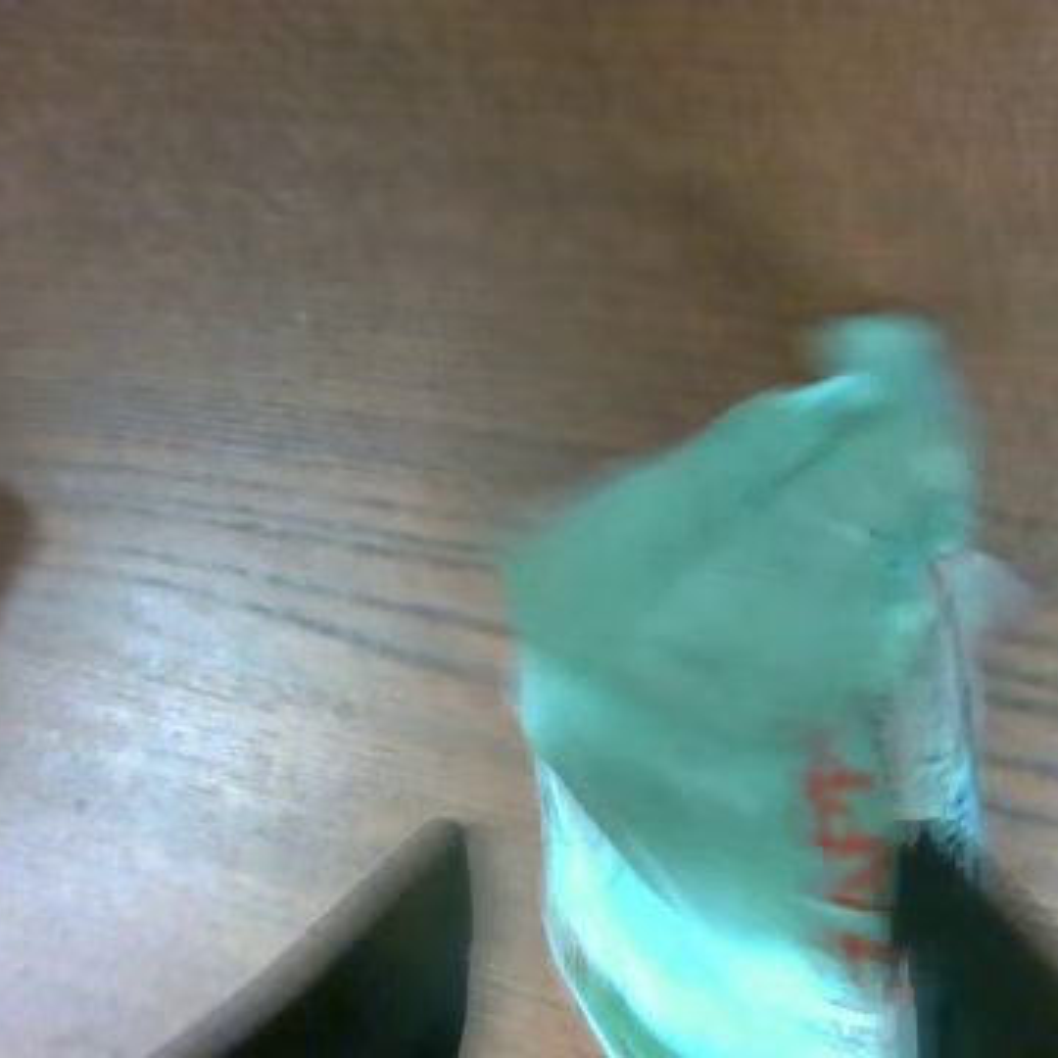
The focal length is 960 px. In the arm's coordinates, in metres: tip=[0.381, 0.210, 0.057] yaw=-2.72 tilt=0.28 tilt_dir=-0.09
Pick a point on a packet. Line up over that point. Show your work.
Packet: pixel (756, 598)
Spot straight below the gripper: (754, 670)
Error right in the picture ≈ -0.001 m
Error up in the picture ≈ 0.010 m
Picture right, in the arm's axes = (cos(yaw), sin(yaw)) = (cos(-2.72), sin(-2.72)) = (-0.912, -0.409)
Picture up, in the arm's axes = (-sin(yaw), cos(yaw)) = (0.409, -0.912)
Move = error right · picture right + error up · picture up = -0.001 · (-0.912, -0.409) + 0.010 · (0.409, -0.912) = (0.005, -0.009) m
New position = tip + move = (0.381, 0.210) + (0.005, -0.009) = (0.386, 0.201) m
Distance to move = √(0.005² + (-0.009)²) = 0.010 m
Lined up before moving (within 0.02 m)? 0.010 < 0.02, so yes
